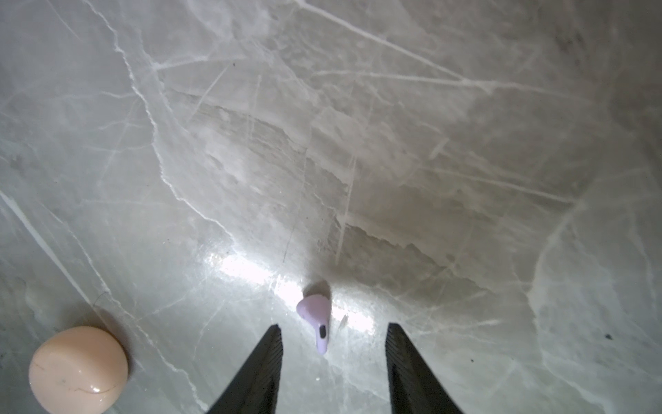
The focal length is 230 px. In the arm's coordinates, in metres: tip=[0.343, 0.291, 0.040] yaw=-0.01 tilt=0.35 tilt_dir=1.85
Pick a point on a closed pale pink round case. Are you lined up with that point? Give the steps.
Closed pale pink round case: pixel (78, 368)
Where the gripper would land: (336, 301)
Gap right in the image ≈ -0.137 m
Gap up in the image ≈ -0.034 m
Image right, in the arm's axes = (cos(yaw), sin(yaw)) = (cos(-0.01), sin(-0.01)) = (1.000, -0.010)
Image up, in the arm's axes = (-sin(yaw), cos(yaw)) = (0.010, 1.000)
Move = gap right * image right + gap up * image up = -0.137 * (1.000, -0.010) + (-0.034) * (0.010, 1.000) = (-0.137, -0.033) m
Target = tip + move = (0.343, 0.291) + (-0.137, -0.033) = (0.206, 0.258) m
Length of the move = sqrt((-0.137)^2 + (-0.033)^2) = 0.141 m
Lined up (within 0.02 m)? 0.141 >= 0.02, so no
